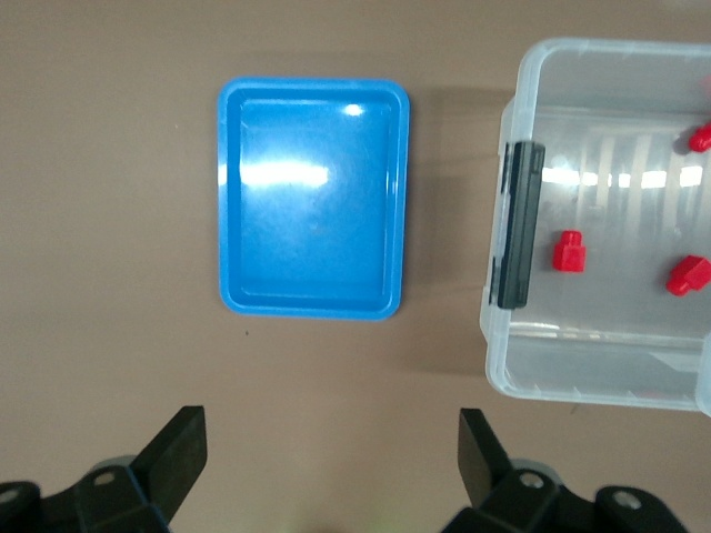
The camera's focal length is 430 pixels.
- Depth reading at the spot at pixel (242, 47)?
(A) 0.60 meters
(B) 1.09 meters
- (A) 0.60 meters
- dist the spot at pixel (121, 192) to the spot at pixel (438, 342)?
(A) 0.53 meters
(B) 1.10 meters
(C) 0.76 meters
- (A) 0.53 meters
- How far into the scene is the spot at pixel (84, 38), counting from the camera?
(A) 0.32 meters
(B) 1.16 meters
(C) 0.61 meters
- (C) 0.61 meters
